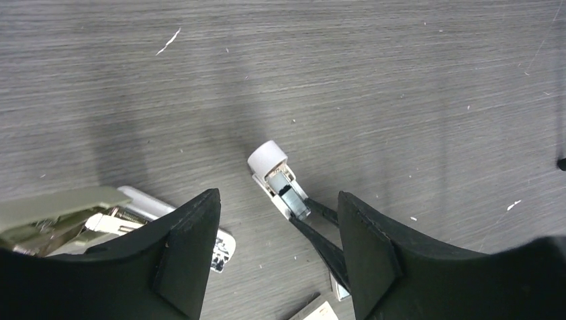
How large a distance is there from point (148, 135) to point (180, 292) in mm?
152

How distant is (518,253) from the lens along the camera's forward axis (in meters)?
0.04

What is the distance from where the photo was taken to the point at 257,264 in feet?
0.88

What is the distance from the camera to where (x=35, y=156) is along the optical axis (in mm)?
195

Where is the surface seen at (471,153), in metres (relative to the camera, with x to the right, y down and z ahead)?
(0.220, -0.007, 0.336)

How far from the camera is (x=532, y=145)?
1.218ft

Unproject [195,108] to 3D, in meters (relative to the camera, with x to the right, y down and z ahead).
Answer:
(-0.068, -0.040, 0.224)

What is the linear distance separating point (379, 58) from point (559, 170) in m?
0.34

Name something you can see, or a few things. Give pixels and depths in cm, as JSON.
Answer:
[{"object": "tray", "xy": [269, 157], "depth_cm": 18.2}]

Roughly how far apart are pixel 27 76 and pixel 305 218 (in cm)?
22.3

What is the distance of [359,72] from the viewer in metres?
0.27

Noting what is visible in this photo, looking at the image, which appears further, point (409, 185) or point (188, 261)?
point (409, 185)

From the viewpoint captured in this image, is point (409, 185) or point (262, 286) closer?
point (262, 286)

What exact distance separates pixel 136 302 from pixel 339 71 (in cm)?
23.9

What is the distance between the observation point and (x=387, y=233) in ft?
0.29

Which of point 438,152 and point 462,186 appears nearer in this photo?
point 438,152

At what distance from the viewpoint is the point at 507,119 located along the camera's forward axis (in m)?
0.35

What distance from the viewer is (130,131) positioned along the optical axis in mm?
211
